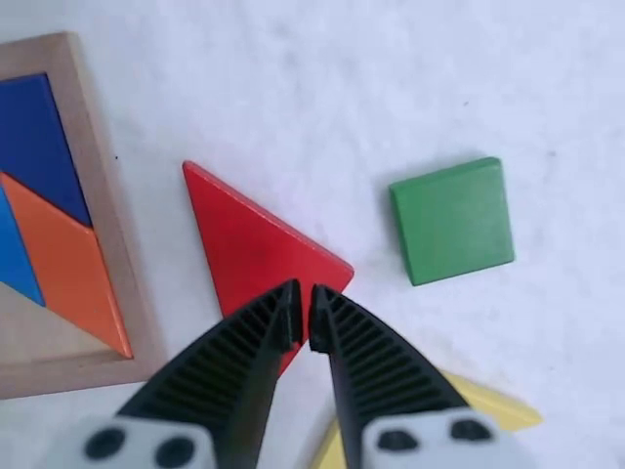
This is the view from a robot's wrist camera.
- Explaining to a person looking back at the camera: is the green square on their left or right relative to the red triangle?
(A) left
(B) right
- (A)
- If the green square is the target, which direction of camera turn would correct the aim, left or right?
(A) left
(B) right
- (B)
